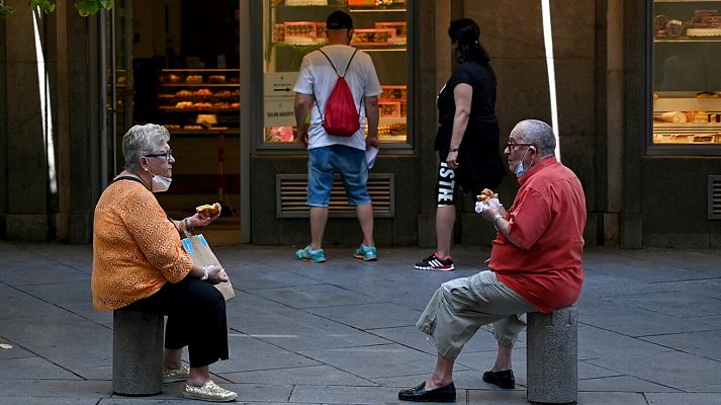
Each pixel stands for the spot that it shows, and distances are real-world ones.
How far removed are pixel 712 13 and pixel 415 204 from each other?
3151 millimetres

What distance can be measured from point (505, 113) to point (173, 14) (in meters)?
10.5

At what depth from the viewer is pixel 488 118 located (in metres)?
10.6

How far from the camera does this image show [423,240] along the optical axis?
11.8 m

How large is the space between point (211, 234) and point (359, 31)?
8.02 ft

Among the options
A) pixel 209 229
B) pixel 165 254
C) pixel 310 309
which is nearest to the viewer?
pixel 165 254

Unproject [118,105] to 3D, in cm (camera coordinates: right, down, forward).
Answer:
(-224, -90, 1244)

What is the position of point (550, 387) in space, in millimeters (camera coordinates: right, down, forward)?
(955, 927, 6738)

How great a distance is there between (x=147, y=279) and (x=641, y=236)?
20.3 ft

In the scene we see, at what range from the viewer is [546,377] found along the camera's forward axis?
22.1ft

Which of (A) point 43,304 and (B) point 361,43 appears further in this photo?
(B) point 361,43

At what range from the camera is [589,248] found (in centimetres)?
1181

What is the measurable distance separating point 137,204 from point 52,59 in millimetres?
5665

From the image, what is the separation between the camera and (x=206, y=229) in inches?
517

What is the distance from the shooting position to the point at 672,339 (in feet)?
27.1

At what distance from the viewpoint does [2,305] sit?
934 centimetres

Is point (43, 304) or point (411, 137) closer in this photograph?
point (43, 304)

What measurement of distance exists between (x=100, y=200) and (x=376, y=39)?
5.55 meters

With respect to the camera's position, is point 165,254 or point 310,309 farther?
point 310,309

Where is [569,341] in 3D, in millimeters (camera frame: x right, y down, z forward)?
(1045, 694, 6699)

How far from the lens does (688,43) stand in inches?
470

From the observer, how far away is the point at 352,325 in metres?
8.67

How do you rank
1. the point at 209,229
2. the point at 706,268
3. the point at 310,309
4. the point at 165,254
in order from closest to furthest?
the point at 165,254 → the point at 310,309 → the point at 706,268 → the point at 209,229
